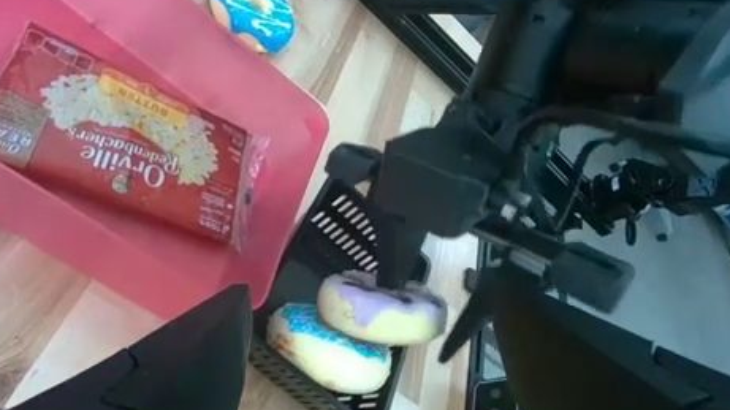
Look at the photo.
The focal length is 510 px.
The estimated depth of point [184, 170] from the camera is 34.4cm.
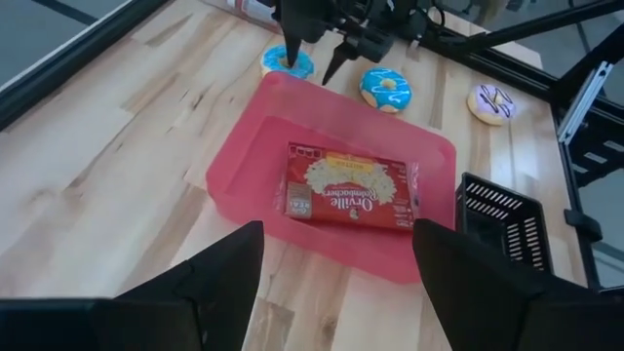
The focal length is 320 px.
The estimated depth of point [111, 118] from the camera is 37.2cm.
